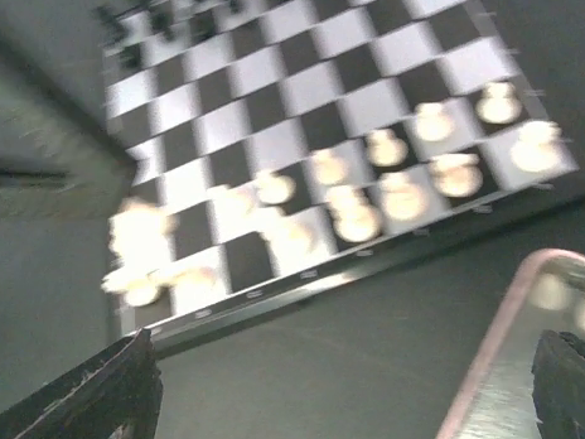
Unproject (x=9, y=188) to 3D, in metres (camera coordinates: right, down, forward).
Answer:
(-0.076, -0.009, 0.138)

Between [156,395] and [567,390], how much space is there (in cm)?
7.5

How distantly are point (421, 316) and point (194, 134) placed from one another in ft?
0.604

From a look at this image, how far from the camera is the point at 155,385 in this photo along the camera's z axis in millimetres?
100

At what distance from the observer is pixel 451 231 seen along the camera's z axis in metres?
0.242

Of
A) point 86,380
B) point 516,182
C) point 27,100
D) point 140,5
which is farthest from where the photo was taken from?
point 140,5

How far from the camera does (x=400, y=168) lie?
0.866ft

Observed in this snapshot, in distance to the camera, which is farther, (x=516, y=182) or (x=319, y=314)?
(x=319, y=314)

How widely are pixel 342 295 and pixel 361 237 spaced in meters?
0.036

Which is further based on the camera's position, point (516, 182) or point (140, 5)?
point (140, 5)

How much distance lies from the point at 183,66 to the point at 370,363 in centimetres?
24.1

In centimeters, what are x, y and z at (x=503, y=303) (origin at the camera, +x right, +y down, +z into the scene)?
(10.3, 4.1, 23.6)

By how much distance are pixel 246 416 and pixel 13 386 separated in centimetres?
16.3

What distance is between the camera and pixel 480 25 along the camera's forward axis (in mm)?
278

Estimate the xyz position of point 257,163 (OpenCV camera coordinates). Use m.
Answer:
(-0.020, -0.034, 0.300)

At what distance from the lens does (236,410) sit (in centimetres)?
26.8

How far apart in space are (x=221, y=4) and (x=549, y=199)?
27.0 centimetres

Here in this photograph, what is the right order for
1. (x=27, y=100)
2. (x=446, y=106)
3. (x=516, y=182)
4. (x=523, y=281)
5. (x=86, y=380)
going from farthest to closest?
(x=446, y=106) → (x=516, y=182) → (x=523, y=281) → (x=27, y=100) → (x=86, y=380)

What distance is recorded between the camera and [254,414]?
0.264 metres

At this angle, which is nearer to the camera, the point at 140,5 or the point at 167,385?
the point at 167,385

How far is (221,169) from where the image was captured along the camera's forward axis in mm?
308

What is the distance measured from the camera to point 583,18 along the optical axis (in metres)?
0.272

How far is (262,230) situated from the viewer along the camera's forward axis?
28.2cm
